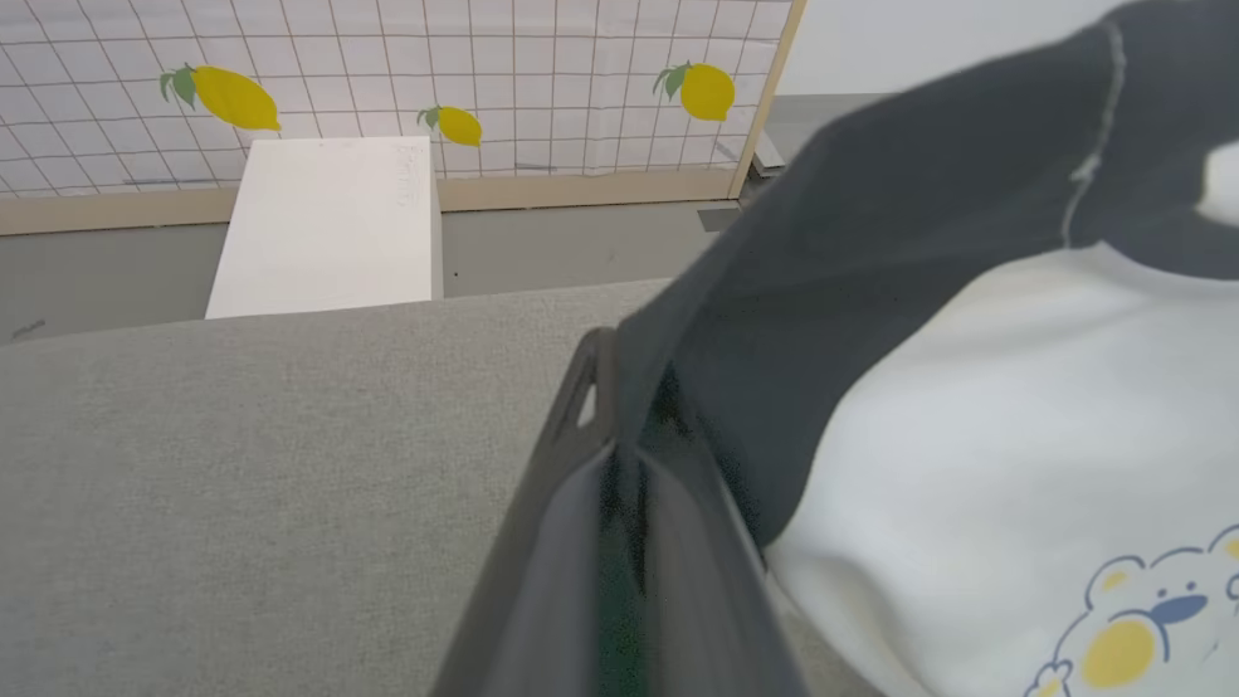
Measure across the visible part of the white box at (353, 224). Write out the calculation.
Actual size ≈ 22.8 cm
Edges: (228, 229), (441, 222)
Apparent size = √((441 - 228)² + (229 - 222)²) = 213 px
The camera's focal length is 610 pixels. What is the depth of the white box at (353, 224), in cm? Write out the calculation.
Depth = focal length · actual size / apparent size = 610 · 22.8 / 213 = 65.3 cm
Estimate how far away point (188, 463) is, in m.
0.288
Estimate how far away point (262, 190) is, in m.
0.699
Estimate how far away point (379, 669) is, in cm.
24.1
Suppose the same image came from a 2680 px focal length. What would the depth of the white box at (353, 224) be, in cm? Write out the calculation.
Depth = focal length · actual size / apparent size = 2680 · 22.8 / 213 = 286.9 cm
